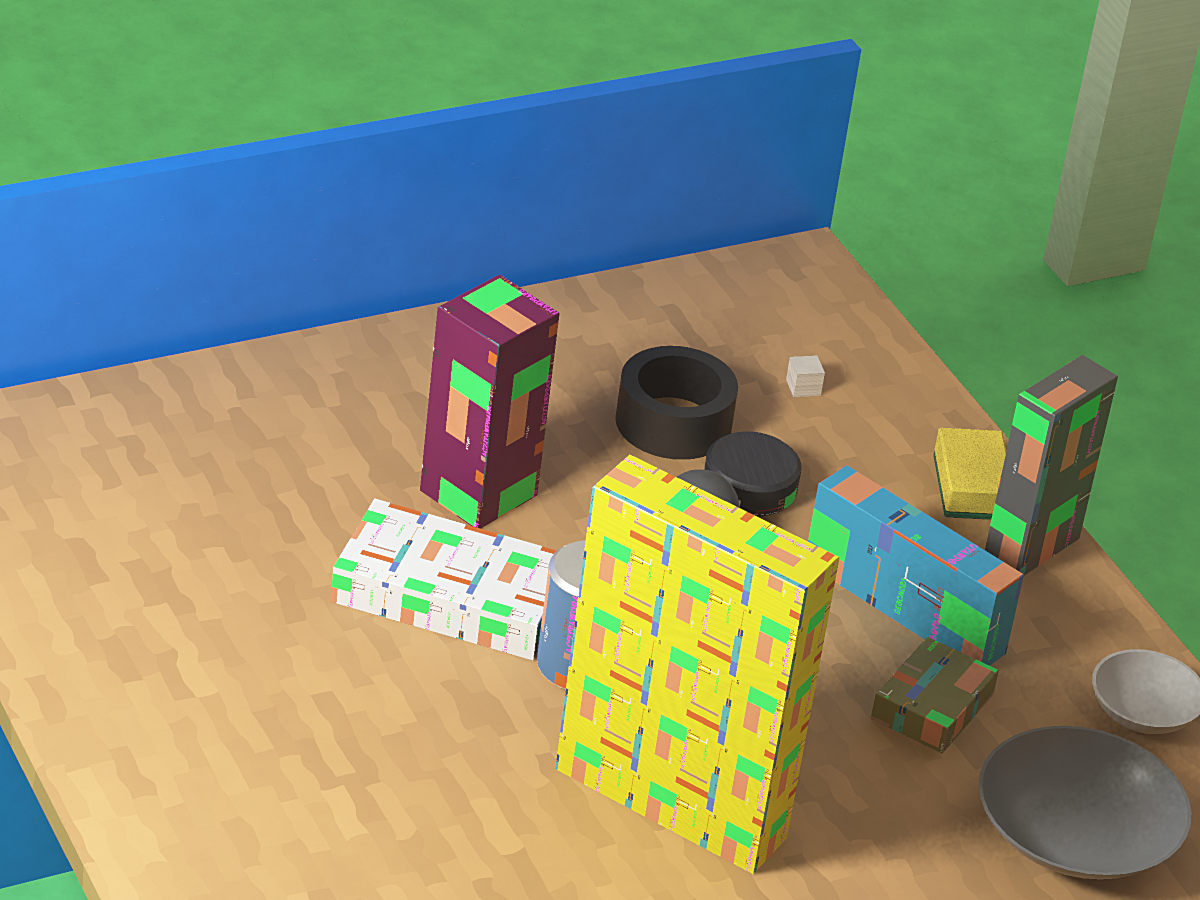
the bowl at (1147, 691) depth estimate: 320 centimetres
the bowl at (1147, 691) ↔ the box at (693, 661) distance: 49 centimetres
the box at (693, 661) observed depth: 290 centimetres
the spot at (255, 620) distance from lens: 316 centimetres
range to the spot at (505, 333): 317 centimetres
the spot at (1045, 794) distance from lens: 308 centimetres
